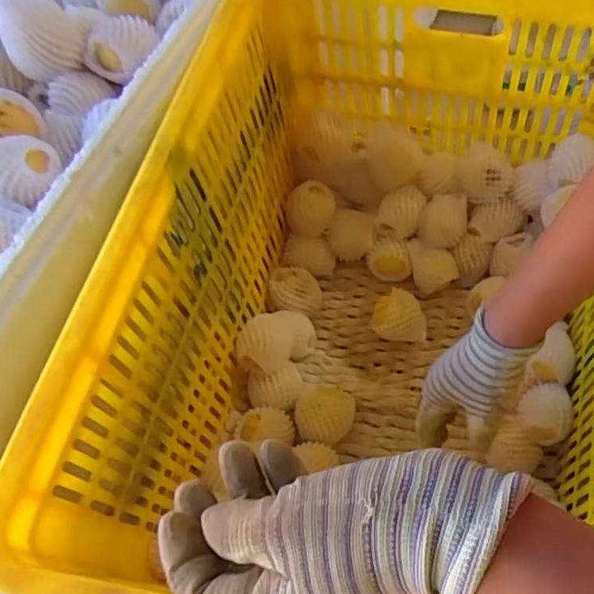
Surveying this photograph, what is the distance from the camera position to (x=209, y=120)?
53.6 cm

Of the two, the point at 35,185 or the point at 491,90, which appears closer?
the point at 35,185

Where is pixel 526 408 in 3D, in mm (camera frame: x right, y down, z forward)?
(241, 116, 532)

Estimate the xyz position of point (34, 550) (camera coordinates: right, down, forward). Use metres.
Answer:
(-0.160, 0.159, 0.350)

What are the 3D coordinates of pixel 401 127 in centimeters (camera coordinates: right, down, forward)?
(13.1, -20.1, 69.5)

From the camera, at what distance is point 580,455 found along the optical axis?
47.0cm

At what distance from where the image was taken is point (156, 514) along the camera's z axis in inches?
19.63

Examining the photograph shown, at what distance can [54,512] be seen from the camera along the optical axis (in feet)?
1.234

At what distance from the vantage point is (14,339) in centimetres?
44.0

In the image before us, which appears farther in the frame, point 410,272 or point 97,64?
point 410,272

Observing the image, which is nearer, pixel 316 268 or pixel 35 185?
pixel 35 185

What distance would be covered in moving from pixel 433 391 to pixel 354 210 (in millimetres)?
342

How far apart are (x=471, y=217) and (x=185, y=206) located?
0.360 metres

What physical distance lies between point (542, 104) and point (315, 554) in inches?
23.68

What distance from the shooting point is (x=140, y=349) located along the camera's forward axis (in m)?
0.462

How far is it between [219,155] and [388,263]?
245mm

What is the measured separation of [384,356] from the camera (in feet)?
2.219

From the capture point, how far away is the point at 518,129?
0.655 meters

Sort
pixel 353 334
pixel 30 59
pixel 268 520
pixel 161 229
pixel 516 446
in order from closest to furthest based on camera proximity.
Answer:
1. pixel 268 520
2. pixel 161 229
3. pixel 516 446
4. pixel 30 59
5. pixel 353 334

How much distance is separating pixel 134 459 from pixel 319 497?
311mm

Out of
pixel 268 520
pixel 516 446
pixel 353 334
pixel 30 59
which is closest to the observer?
pixel 268 520

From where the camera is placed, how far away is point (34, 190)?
21.51 inches

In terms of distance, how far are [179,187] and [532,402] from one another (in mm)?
391
